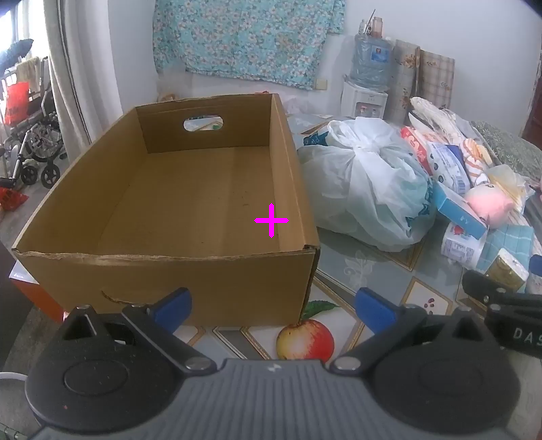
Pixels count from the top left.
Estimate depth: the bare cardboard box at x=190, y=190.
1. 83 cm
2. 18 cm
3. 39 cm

3

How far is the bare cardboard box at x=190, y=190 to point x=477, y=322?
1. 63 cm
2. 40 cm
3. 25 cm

2

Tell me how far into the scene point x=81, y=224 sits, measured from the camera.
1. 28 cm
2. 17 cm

1

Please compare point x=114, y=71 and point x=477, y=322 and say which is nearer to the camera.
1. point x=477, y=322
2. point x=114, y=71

1

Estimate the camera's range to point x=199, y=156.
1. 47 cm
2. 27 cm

1

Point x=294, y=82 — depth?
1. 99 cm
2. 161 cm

2

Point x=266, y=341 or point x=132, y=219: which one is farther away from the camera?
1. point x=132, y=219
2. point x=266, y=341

1

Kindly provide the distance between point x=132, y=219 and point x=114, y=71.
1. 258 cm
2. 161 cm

2

